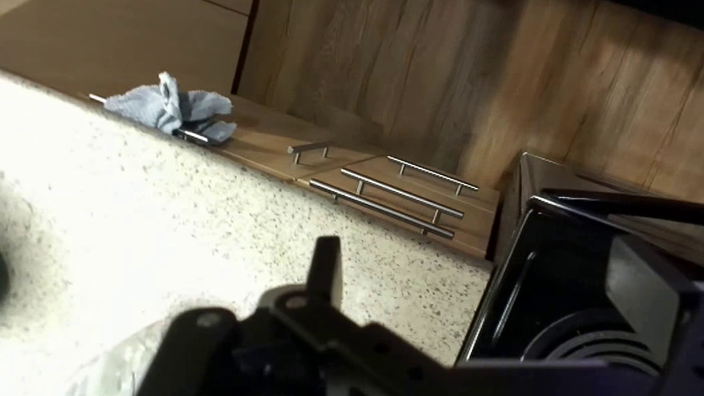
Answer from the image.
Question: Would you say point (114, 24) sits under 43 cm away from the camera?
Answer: no

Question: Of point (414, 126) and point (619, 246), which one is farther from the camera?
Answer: point (414, 126)

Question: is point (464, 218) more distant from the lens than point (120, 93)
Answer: no

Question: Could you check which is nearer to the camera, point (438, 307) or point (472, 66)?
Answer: point (438, 307)

